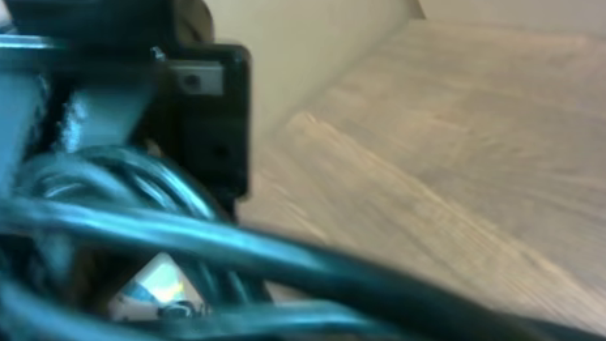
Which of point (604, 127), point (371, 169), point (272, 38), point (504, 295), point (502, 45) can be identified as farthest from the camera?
point (272, 38)

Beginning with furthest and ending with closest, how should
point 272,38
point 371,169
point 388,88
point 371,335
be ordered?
point 272,38 > point 388,88 > point 371,169 > point 371,335

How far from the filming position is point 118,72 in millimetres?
124

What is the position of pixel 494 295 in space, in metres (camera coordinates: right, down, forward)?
(0.211, 0.138, 0.456)

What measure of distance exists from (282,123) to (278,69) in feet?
0.43

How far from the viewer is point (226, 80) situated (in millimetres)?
149

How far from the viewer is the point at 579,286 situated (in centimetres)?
41.3

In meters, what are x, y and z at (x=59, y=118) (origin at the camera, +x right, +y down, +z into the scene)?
(-0.069, -0.015, 0.123)

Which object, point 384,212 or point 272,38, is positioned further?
point 272,38

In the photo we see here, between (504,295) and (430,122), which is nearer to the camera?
(504,295)

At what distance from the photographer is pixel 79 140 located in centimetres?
11.3

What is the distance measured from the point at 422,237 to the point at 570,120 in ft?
0.86

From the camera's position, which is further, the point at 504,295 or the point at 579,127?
the point at 579,127

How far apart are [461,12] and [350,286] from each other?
991mm

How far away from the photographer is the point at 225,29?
956 millimetres

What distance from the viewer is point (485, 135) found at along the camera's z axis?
2.107ft

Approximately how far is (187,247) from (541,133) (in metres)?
0.63

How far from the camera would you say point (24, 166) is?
0.11 meters

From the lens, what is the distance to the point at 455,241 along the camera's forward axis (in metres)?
0.54

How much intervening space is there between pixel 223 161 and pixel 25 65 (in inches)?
2.73

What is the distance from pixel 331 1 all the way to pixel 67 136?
984mm

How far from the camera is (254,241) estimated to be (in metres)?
0.07

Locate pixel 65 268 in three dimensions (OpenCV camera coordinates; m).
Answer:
(-0.052, 0.021, 0.095)
